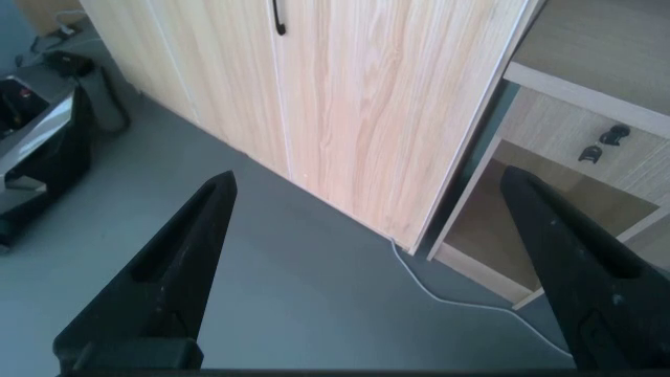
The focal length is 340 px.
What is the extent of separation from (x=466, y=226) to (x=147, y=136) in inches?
49.27

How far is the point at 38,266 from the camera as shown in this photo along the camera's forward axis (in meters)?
1.087

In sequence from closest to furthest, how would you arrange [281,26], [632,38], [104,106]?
[632,38]
[281,26]
[104,106]

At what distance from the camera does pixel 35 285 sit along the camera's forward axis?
3.457ft

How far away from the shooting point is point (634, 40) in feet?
1.797

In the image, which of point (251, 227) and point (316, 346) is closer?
point (316, 346)

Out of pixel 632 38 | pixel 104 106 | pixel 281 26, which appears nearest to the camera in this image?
pixel 632 38

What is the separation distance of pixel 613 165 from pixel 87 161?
1.562 m

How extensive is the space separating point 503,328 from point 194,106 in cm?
117.7

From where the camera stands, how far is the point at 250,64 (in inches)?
32.97

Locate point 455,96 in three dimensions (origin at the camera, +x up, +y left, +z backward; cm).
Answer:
(17.0, -20.8, -59.9)

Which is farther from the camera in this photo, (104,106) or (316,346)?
(104,106)

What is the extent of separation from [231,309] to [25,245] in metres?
0.725

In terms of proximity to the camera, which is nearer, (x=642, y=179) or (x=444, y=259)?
(x=642, y=179)

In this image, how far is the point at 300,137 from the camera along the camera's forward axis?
933 millimetres

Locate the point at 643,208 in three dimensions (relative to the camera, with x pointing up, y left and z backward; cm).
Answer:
(-2.2, -54.6, -61.8)

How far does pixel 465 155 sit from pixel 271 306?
683 mm

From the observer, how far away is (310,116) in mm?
848

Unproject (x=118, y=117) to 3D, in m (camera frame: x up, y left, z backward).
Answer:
(0.329, 0.907, -1.459)

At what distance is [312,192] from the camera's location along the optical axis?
1.109 meters

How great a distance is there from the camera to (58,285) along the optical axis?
105.4cm

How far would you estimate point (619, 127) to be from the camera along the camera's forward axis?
50.1 centimetres

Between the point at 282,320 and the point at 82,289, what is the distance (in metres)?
0.615
